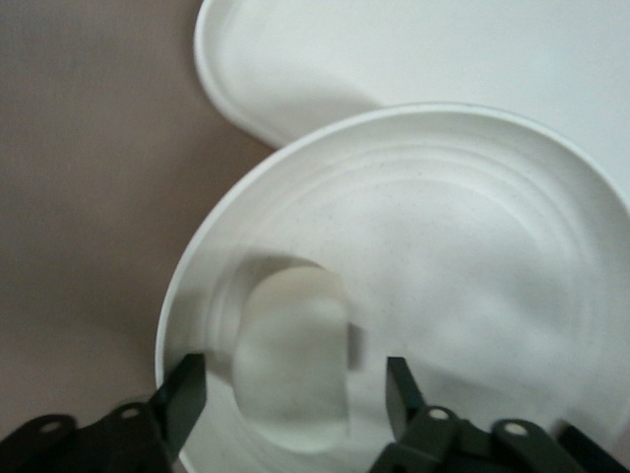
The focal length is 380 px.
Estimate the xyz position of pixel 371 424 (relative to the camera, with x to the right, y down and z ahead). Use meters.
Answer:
(0.027, 0.093, 0.193)

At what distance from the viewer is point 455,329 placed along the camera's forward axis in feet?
0.60

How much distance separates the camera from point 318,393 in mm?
140

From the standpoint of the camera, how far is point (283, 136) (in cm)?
16.9

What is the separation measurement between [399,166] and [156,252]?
0.376 ft

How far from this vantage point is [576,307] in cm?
17.1

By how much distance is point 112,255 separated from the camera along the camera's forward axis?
169mm

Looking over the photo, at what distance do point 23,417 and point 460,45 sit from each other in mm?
267

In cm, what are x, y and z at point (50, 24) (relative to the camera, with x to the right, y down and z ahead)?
(-10.2, -8.3, 14.4)

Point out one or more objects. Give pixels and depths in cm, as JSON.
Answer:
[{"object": "bun", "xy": [296, 361], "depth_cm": 13.8}, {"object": "plate", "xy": [472, 255], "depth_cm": 17.3}]

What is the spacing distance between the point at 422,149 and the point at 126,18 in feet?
0.42

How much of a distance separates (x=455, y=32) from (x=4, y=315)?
23.8 cm

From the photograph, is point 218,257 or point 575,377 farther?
point 575,377

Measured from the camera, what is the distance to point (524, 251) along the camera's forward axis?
0.559 feet

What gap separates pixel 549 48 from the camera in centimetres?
17.9

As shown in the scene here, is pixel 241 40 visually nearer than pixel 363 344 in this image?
Yes

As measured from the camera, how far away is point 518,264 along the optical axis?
17.2cm

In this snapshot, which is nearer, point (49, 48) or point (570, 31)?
point (49, 48)
